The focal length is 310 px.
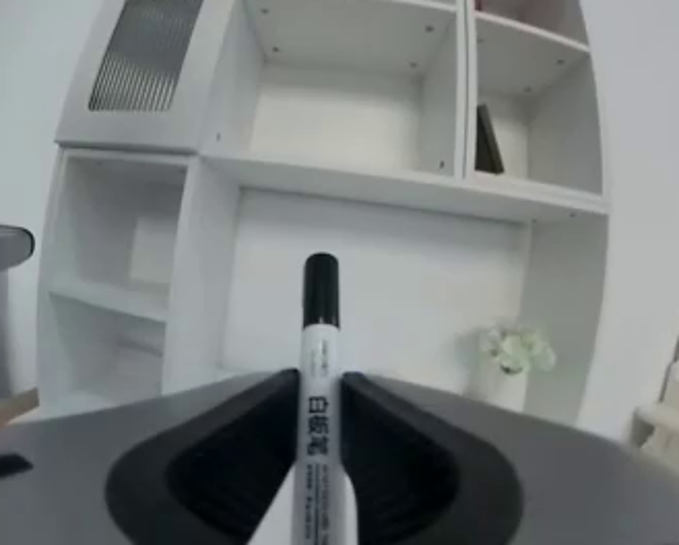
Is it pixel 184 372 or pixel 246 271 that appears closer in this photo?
pixel 184 372

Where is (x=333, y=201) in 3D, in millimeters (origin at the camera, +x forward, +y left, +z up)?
(670, 13, 156)

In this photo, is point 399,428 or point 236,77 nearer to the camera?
point 399,428

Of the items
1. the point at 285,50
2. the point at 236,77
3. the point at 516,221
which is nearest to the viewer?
the point at 236,77

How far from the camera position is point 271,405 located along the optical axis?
0.10 m

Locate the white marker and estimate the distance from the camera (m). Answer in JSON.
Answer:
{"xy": [316, 463], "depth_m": 0.104}

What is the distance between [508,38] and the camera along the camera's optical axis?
43.3 centimetres

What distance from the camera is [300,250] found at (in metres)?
0.68

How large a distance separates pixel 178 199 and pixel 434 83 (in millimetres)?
616

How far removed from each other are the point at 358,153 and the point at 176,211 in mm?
441

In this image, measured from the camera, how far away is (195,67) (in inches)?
15.18

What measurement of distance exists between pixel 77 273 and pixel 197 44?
48.1 centimetres

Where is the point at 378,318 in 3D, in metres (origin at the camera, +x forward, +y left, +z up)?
(0.695, -0.087, -0.104)

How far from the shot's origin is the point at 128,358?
2.196 feet

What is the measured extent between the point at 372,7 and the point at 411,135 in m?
0.29

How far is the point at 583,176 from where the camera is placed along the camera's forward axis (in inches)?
18.86

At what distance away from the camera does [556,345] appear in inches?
21.86

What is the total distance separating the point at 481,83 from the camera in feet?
1.98
